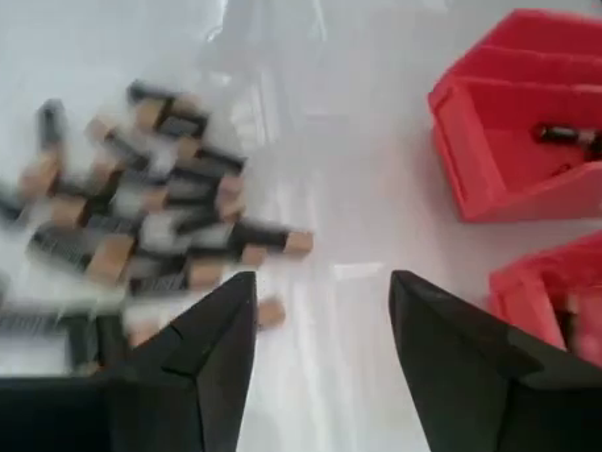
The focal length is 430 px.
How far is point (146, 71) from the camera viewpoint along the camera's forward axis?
0.279 m

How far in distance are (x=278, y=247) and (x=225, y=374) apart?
17.8 cm

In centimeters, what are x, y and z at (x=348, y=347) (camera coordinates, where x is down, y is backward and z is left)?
(6.9, -24.7, -2.7)

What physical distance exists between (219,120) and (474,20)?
27.9 cm

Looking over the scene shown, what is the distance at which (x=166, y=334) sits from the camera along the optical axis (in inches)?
2.78

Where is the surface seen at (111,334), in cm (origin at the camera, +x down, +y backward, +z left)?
(5.2, -20.2, 9.1)

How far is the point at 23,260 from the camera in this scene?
21.3 cm

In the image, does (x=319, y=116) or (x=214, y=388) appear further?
(x=319, y=116)

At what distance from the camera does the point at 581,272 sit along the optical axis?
0.264m

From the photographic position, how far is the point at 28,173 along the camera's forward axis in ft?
0.721

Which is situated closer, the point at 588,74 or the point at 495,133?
the point at 588,74

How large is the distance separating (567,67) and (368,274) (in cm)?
19.8

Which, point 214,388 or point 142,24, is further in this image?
point 142,24

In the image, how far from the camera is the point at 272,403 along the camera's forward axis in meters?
0.223

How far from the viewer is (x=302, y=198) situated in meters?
0.275

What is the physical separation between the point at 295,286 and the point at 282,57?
17.5 centimetres

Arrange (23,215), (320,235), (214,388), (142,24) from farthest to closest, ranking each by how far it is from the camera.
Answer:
(142,24) → (320,235) → (23,215) → (214,388)

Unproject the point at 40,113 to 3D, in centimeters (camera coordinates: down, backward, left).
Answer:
(-6.6, -24.3, 15.4)

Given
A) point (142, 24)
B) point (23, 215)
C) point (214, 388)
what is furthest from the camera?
point (142, 24)

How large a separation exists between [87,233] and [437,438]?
201 mm

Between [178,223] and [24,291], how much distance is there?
0.084 metres

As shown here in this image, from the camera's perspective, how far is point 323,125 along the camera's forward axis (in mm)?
304

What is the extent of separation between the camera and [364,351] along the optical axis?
0.816 feet
